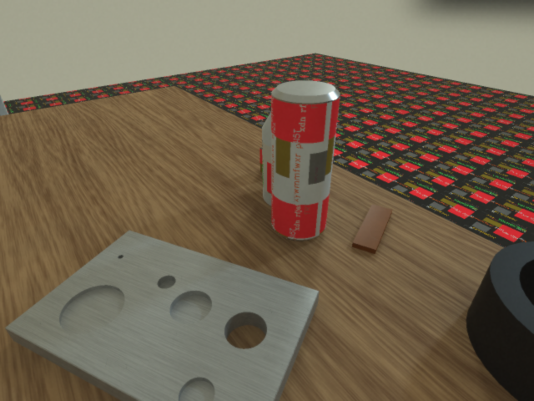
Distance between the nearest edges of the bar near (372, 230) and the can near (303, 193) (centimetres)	2.9
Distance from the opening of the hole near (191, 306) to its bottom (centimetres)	0.5
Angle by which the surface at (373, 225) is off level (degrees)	0
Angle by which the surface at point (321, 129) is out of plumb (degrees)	0
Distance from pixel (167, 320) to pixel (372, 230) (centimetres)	19.7
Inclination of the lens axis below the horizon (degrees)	33
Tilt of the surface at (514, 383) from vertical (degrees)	0
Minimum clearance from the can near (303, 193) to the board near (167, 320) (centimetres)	5.8
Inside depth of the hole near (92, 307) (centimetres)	0.3
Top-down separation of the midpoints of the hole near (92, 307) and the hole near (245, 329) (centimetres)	10.9
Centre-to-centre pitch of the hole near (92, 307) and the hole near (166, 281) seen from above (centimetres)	5.1
